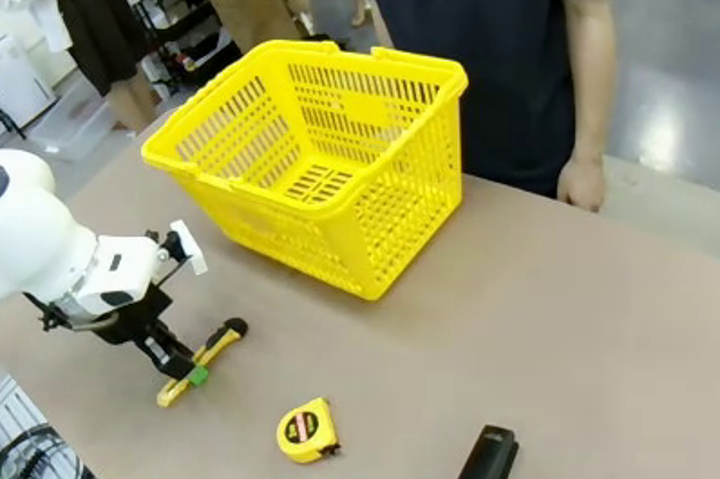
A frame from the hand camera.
vertically in the picture, does the tape measure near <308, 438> go down or up to reach the yellow basket near <315, 150>?
=> up
Based on the image, is the tape measure more than 8.5 centimeters across? (yes/no)
=> no
